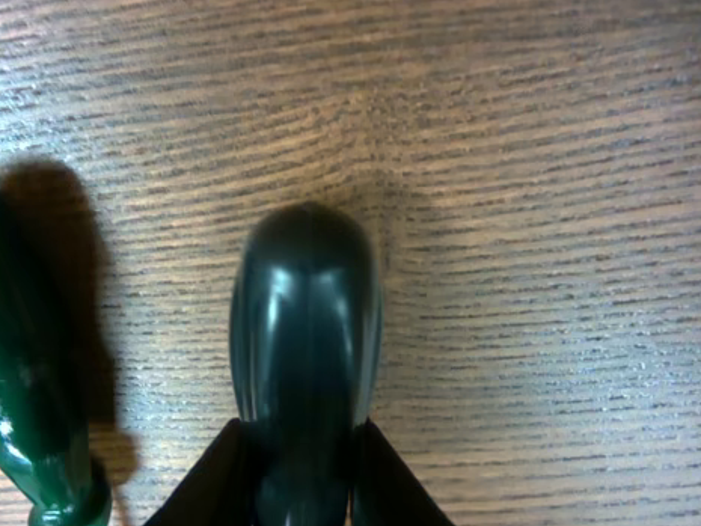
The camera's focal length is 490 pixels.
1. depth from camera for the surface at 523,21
Roughly 7.3 centimetres
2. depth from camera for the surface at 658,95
Roughly 7.7 centimetres
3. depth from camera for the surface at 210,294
Roughly 8.7 centimetres
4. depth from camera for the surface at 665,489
Roughly 10.3 centimetres
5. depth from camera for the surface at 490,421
Roughly 9.7 centimetres
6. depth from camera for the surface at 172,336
Roughly 9.0 centimetres
